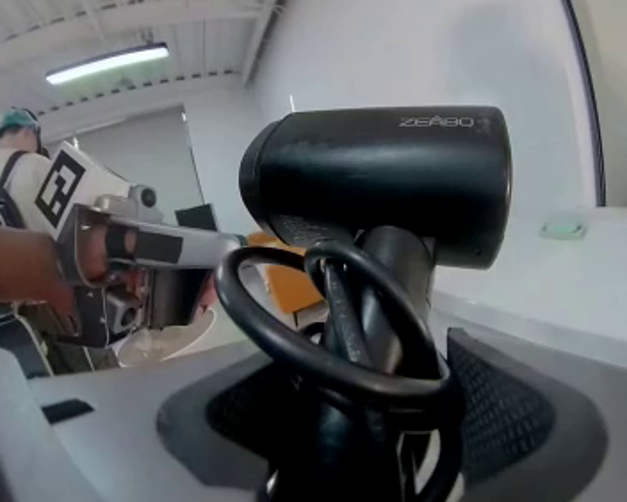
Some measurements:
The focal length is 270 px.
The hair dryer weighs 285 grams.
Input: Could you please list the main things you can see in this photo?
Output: I can see a black hair dryer with a looped cord, gripper fingers with dark textured pads, a person, a device with a black-and-white marker, an orange object and a ceiling light.
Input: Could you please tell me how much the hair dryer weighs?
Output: 285 grams
Input: From the viewpoint of this shot, is pixel (x=512, y=66) under 30 cm away? (Y/N)
Output: N.
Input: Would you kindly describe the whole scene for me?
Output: A black hair dryer with its cord looped around it fills the middle of the view, close to the camera and above the gripper's fingers. On the left, a person is beside a device that carries a black-and-white square marker. The room has pale walls and a lit ceiling light.
Input: Given 21 cm, is the hair dryer at pixel (x=373, y=177) nearer the camera than that? (Y/N)
Output: Y.
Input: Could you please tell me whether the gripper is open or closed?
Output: The gripper appears to be at least partly open, with its dark pads apart on either side of the handle and cord.
Input: Would you say pixel (x=182, y=194) sits under 600 cm away from the camera? (Y/N)
Output: Y.
